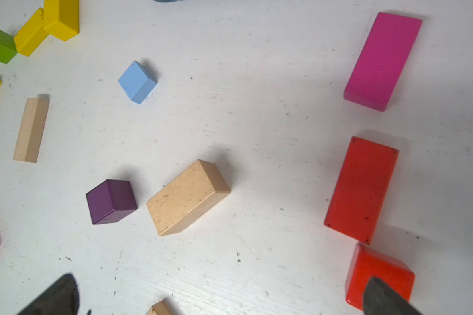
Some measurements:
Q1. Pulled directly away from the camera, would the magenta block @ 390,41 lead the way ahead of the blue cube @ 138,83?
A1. No

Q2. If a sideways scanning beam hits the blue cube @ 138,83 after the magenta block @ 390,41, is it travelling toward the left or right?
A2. Left

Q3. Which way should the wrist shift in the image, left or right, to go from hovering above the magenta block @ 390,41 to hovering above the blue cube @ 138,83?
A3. Left

